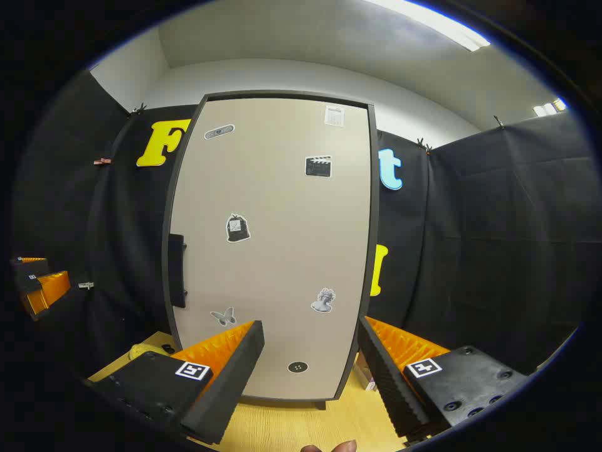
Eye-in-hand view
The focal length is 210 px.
> Check which of the spot at pixel (408, 201) and the spot at pixel (270, 172) is farther from the camera. Format: JSON
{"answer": "spot at pixel (408, 201)"}
> How much distance separates the camera from the spot at pixel (147, 181) (m)? Format: JSON
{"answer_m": 0.771}
> Camera distance of the spot at pixel (285, 139) (m)? Format: JSON
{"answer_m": 0.311}
> dist the spot at pixel (408, 201) to the spot at pixel (285, 139) (m)? Format: JSON
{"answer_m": 0.918}
> How much distance lies between the spot at pixel (147, 181) and the spot at pixel (270, 172), point to point (m)? Format: JSON
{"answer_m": 0.873}
